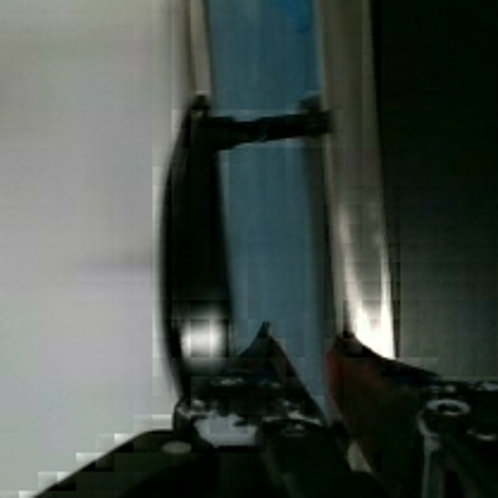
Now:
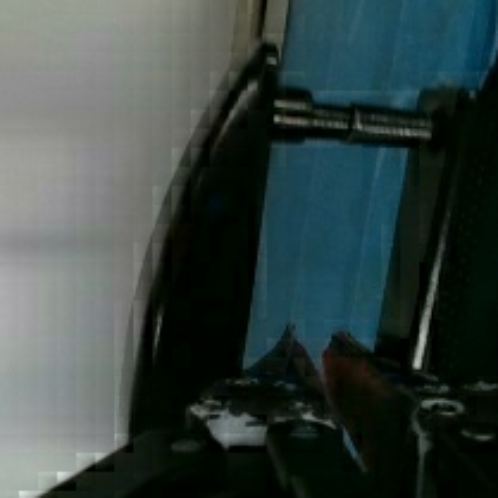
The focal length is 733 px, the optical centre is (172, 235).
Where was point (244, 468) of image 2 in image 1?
on the gripper
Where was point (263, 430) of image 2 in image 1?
on the gripper
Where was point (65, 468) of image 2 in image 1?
[81, 437]
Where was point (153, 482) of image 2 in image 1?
on the gripper
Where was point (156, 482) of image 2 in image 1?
on the gripper
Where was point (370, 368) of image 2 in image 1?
on the gripper
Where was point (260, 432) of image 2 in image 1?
on the gripper
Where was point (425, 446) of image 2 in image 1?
on the gripper
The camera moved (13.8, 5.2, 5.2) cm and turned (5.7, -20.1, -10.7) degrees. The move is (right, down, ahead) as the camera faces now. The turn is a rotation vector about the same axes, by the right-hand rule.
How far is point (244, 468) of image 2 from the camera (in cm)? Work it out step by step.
Same point in image 1: it moves with the camera, so can't triangulate
Depth by eye: about 10.7 cm
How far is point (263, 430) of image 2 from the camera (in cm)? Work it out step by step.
Same point in image 1: it moves with the camera, so can't triangulate
Depth by eye: about 11.6 cm
